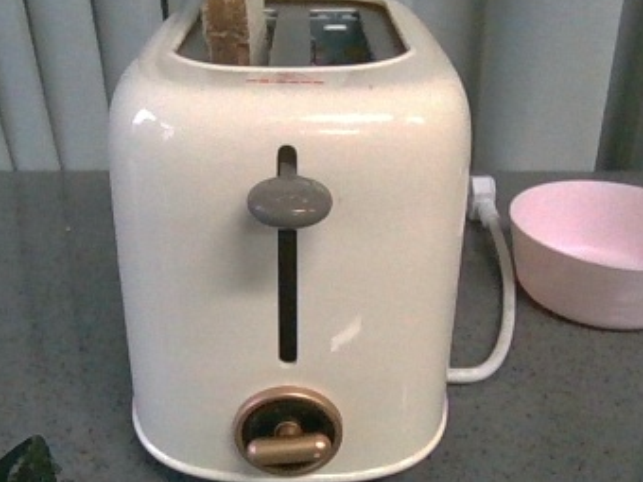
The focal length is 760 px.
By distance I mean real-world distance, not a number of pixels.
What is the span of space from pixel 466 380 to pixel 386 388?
0.358 ft

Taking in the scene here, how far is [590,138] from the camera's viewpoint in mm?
628

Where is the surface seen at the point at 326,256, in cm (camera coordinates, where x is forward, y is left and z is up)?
(23.9, -0.1, -0.5)

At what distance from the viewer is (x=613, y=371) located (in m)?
0.380

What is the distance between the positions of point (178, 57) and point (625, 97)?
19.18 inches

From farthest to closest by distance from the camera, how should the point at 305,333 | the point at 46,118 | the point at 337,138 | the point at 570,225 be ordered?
the point at 46,118
the point at 570,225
the point at 305,333
the point at 337,138

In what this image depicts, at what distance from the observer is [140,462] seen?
0.308 meters

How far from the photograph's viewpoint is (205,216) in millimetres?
234

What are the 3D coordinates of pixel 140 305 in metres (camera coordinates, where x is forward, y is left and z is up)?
(0.259, 0.063, -0.022)

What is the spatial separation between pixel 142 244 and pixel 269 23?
179 mm

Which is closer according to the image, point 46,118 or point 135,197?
point 135,197

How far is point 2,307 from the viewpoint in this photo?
419 millimetres

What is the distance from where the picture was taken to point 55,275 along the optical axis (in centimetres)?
45.5

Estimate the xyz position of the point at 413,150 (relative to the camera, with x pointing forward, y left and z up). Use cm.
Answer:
(23.5, -2.8, 2.8)

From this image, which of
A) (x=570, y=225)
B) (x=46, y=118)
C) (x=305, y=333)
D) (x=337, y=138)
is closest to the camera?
(x=337, y=138)

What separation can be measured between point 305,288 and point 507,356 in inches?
7.17

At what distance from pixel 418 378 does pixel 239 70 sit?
4.88 inches

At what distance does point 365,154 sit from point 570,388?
198mm

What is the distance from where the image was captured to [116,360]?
375mm

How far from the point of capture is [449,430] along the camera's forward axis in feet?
1.094

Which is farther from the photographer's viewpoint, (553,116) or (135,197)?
(553,116)

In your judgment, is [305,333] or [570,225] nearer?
[305,333]

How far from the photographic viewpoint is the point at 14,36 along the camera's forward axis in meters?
0.555
